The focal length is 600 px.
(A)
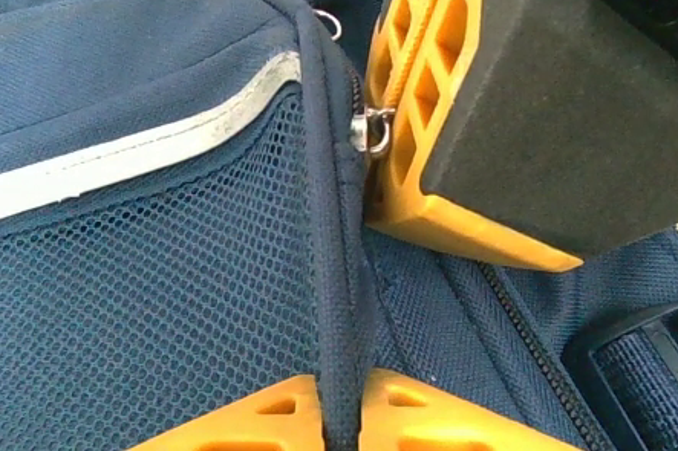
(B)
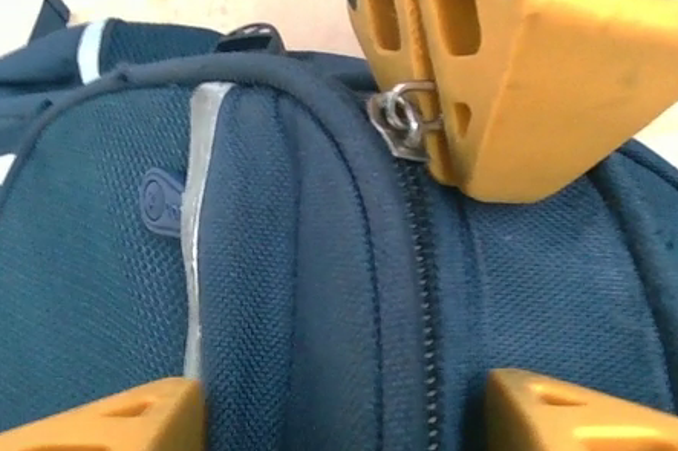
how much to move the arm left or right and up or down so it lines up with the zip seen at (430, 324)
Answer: Right: 1.3 cm; up: 1.5 cm
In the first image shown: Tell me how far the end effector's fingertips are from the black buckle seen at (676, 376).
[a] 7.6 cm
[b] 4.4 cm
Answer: a
